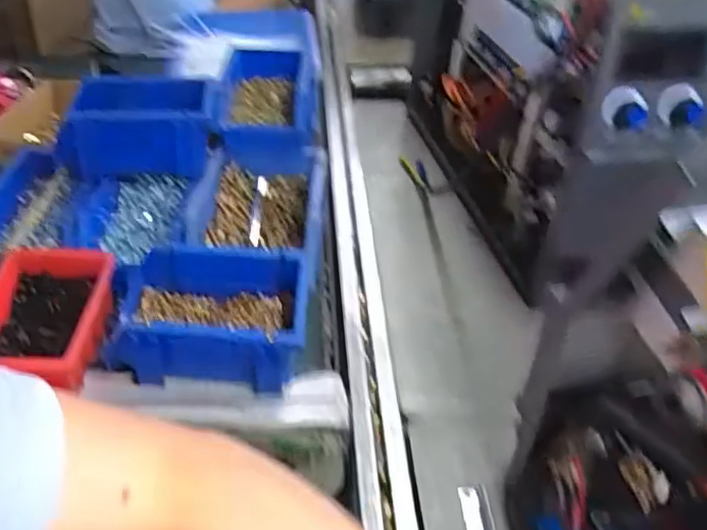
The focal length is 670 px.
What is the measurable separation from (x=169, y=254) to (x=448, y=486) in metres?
0.286

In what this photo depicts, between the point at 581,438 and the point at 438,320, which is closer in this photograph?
the point at 581,438

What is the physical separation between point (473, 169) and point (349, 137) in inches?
8.13

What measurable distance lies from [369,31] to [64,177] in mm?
837

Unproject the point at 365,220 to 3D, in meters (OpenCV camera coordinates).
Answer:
(0.012, -0.056, 0.819)

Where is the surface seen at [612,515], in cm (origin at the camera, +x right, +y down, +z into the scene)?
(17.6, 17.1, 50.5)

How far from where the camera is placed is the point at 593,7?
60.3 centimetres

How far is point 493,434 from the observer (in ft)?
1.839

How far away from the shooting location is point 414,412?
582 millimetres

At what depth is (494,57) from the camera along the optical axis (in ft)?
2.846

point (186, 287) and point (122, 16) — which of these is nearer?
point (186, 287)

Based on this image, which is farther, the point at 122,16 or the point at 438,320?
the point at 122,16

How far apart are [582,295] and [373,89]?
2.727 feet

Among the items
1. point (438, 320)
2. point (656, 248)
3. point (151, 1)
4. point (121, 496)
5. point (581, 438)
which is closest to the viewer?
point (121, 496)

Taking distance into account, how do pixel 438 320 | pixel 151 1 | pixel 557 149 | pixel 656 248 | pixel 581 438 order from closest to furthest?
1. pixel 656 248
2. pixel 581 438
3. pixel 438 320
4. pixel 557 149
5. pixel 151 1

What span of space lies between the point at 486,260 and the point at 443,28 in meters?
0.380

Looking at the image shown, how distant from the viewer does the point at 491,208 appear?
83.1cm

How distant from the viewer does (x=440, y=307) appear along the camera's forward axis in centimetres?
68.0

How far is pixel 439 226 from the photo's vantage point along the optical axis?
772 millimetres

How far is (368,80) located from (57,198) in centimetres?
67.9

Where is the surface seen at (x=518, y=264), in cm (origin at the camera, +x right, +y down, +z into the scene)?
(16.3, -0.3, 70.3)

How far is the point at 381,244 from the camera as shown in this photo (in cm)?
78.1

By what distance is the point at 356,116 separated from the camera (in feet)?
3.318
